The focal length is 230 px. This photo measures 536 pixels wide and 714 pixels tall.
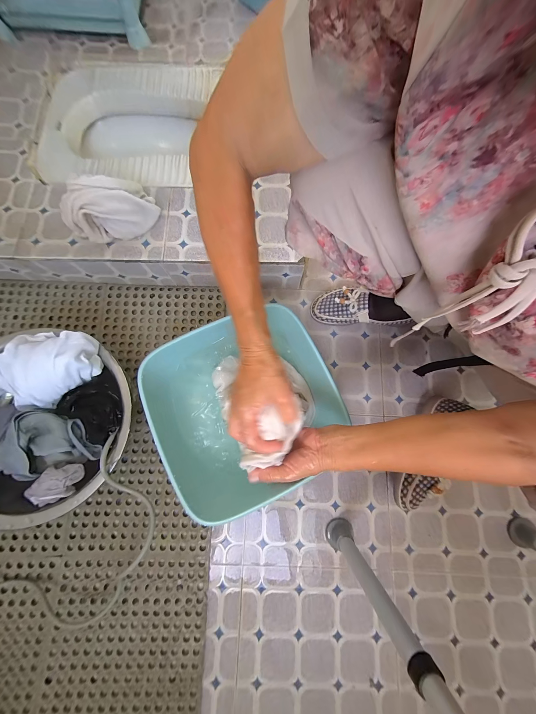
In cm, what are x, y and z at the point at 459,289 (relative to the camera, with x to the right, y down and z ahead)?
(18.9, -6.7, 22.5)

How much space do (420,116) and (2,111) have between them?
976 millimetres

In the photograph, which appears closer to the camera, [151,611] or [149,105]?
[151,611]

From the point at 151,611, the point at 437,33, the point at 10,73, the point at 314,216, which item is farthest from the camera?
the point at 10,73

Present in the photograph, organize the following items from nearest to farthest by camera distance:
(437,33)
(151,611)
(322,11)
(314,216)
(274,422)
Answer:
(437,33) < (322,11) < (314,216) < (274,422) < (151,611)

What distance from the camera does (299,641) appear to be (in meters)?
0.434

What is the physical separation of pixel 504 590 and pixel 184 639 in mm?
635

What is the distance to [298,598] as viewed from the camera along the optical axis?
1.467ft

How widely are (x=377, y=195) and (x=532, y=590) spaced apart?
0.801 m

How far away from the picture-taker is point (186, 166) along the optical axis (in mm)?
518

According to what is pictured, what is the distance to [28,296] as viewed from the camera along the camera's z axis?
55.1 centimetres

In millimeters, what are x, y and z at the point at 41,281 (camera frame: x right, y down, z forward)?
(-554, -184, 556)

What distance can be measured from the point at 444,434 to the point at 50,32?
128.9 centimetres

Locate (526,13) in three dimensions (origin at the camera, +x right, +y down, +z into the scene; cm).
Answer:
(9.2, -12.2, 8.1)

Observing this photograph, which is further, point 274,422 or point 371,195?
point 274,422

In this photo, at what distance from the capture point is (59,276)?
1.756 ft

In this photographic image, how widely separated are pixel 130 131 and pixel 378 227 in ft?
2.725

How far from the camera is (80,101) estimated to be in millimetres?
583

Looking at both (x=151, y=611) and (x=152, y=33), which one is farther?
(x=152, y=33)

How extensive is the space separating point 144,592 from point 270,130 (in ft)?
2.384

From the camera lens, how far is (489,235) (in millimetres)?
181

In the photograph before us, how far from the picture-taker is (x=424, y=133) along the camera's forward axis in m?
0.124

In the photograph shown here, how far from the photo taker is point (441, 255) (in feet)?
0.650
